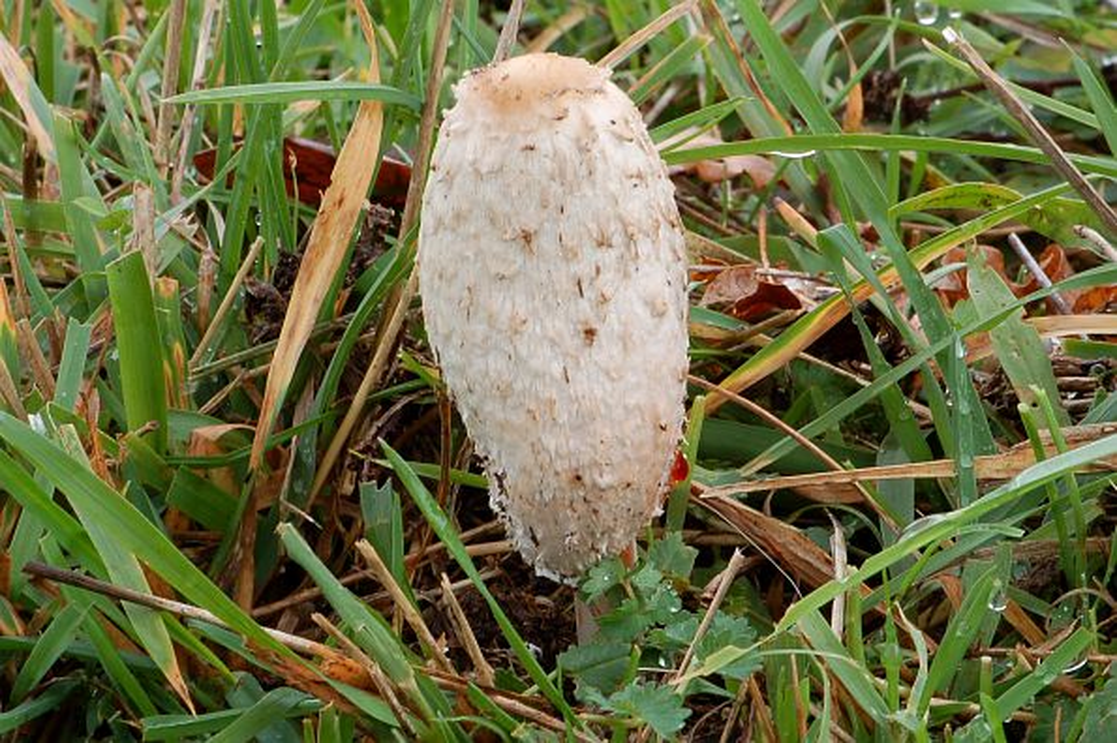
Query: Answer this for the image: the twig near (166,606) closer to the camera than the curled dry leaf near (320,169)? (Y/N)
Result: Y
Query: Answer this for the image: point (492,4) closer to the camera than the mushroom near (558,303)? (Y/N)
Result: N
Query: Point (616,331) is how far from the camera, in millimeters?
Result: 416 mm
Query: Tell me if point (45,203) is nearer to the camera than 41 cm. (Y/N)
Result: N
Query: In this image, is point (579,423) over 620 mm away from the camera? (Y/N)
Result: N
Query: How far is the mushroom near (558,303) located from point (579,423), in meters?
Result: 0.023 m
